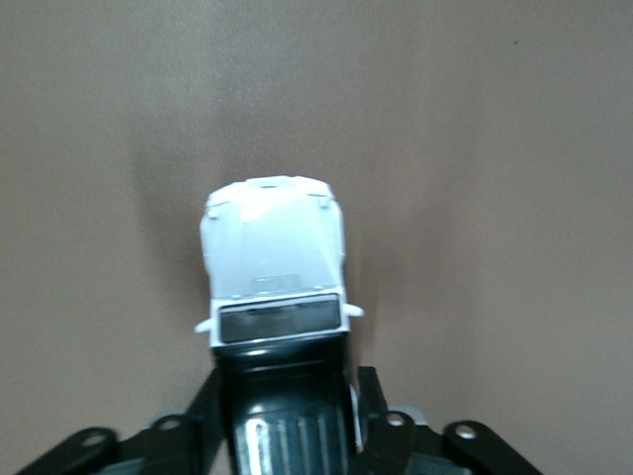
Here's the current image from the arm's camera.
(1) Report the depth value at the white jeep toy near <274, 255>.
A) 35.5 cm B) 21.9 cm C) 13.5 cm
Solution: C
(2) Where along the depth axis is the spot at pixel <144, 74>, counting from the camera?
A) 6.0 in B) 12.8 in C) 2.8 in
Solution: A
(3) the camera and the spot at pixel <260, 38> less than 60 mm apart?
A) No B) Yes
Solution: A
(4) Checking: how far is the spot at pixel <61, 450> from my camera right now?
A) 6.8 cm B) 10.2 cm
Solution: B
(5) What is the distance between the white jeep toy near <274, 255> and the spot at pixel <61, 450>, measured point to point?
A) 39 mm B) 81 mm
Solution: B
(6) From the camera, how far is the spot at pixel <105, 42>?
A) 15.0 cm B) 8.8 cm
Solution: A
